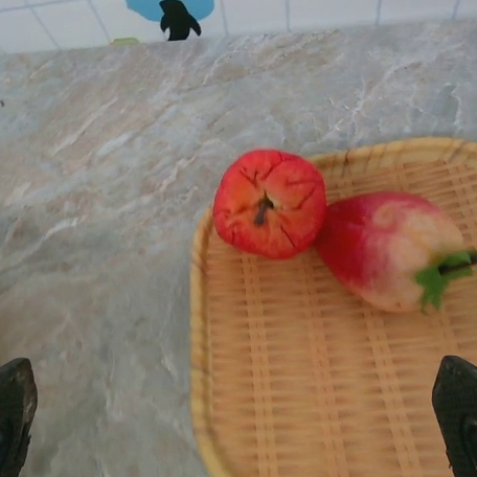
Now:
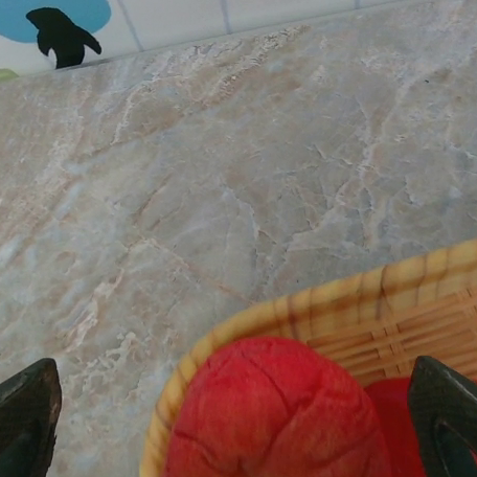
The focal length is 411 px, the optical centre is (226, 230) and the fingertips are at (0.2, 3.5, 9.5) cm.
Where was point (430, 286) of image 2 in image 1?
[374, 160]
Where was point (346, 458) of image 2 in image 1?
[304, 185]
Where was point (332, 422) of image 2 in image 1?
[300, 167]
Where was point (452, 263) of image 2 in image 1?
[387, 149]
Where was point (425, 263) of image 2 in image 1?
[372, 148]
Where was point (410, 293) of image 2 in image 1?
[362, 163]
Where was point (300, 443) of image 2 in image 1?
[285, 171]
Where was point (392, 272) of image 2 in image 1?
[353, 151]
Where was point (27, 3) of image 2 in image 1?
out of view
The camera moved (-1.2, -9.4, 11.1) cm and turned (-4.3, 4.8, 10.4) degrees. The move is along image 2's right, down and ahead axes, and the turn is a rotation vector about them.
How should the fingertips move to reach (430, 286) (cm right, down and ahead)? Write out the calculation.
Same point in image 1: (374, 160)
Lens distortion: small
Without the rotation = (374, 160) rotated by (4.3, -4.8, -10.4) degrees = (321, 108)
Parallax in y = 108 − 286 = -178 px
Pixels from centre = 108 − 230 = -122 px
Depth = (focal length × move down − pixels from centre × move ahead) ÷ parallax = (411 × (-9.4) − (-122) × 11.1) ÷ (-178) = (-3863.4 − (-1354.2)) ÷ (-178) = -2509.2 ÷ (-178) = 14.1 cm
Right of the camera = (x − centre x) × depth ÷ focal length = (430 − 226) × 14.1 ÷ 411 = 7.0 cm
Down from the camera = (y − centre y) × depth ÷ focal length = (286 − 230) × 14.1 ÷ 411 = 1.9 cm
From the fingertips = (right, down, depth) − fingertips = (7.0, 1.9, 14.1) − (0.2, 3.5, 9.5) = (6.8, -1.6, 4.6) cm
Between the fingers? no
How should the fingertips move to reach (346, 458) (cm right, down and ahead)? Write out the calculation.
Same point in image 1: (304, 185)
Lens distortion: small
Without the rotation = (304, 185) rotated by (4.3, -4.8, -10.4) degrees = (258, 144)
Parallax in y = 144 − 458 = -314 px
Pixels from centre = 144 − 230 = -86 px
Depth = (focal length × move down − pixels from centre × move ahead) ÷ parallax = (411 × (-9.4) − (-86) × 11.1) ÷ (-314) = (-3863.4 − (-954.6)) ÷ (-314) = -2908.8 ÷ (-314) = 9.3 cm
Right of the camera = (x − centre x) × depth ÷ focal length = (346 − 226) × 9.3 ÷ 411 = 2.7 cm
Down from the camera = (y − centre y) × depth ÷ focal length = (458 − 230) × 9.3 ÷ 411 = 5.2 cm
From the fingertips = (right, down, depth) − fingertips = (2.7, 5.2, 9.3) − (0.2, 3.5, 9.5) = (2.5, 1.7, -0.2) cm
Between the fingers? maybe
